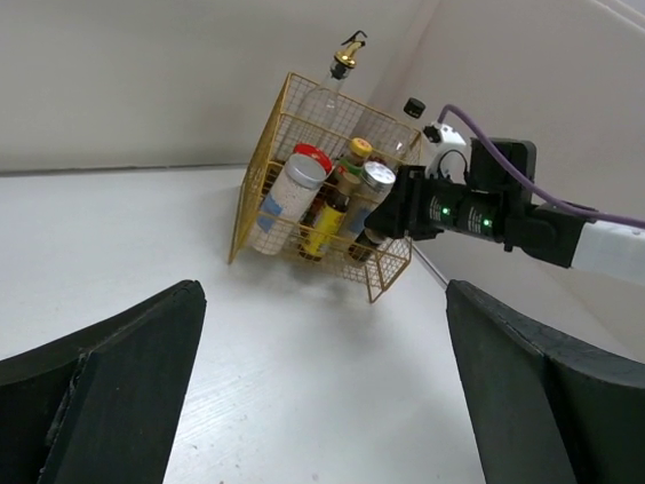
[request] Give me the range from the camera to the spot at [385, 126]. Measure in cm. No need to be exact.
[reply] 75 cm, roughly.
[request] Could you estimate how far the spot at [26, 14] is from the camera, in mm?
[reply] Looks like 517 mm.
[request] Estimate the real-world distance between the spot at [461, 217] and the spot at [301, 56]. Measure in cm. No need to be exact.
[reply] Straight line: 46 cm.
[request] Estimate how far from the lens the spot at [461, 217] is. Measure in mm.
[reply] Its depth is about 533 mm.
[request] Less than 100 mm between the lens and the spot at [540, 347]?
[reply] yes
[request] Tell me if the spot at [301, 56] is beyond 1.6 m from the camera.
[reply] no
